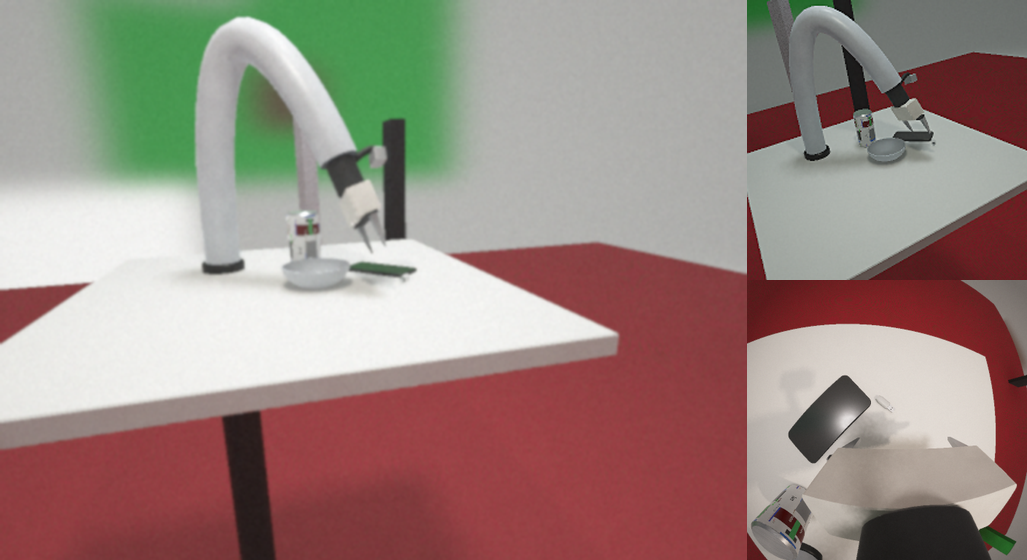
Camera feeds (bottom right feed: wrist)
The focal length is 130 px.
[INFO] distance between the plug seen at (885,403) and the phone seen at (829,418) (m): 0.091
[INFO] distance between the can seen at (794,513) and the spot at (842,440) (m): 0.136
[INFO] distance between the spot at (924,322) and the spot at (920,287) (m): 1.064
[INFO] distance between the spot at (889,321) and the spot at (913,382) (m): 1.498
